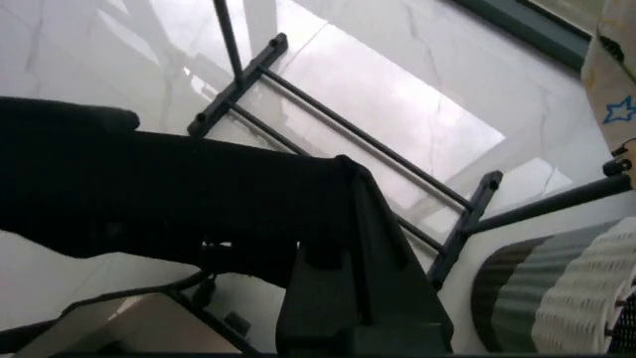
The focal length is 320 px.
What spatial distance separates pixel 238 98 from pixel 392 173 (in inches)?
17.34

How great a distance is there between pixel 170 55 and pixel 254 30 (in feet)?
0.800

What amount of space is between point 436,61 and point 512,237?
50.5 cm

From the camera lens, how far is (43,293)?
2.249 ft

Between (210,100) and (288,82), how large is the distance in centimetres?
21.4

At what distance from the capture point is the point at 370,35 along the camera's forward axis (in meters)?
0.913

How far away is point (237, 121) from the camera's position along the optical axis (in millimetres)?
830

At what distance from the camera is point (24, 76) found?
85.9cm

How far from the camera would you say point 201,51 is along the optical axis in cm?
89.8

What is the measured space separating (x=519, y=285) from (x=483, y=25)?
75.0 cm

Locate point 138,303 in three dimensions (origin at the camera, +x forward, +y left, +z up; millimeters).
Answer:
(497, 275, -192)

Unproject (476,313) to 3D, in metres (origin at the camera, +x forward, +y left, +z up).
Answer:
(0.690, -0.343, -0.288)

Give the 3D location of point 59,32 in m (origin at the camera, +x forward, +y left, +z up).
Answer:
(0.897, 0.721, 0.412)

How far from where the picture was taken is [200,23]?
92.2cm

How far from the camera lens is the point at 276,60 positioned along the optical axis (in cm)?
88.3

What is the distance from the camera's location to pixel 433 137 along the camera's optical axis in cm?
83.7

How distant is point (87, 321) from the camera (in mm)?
487

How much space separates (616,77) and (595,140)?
762mm
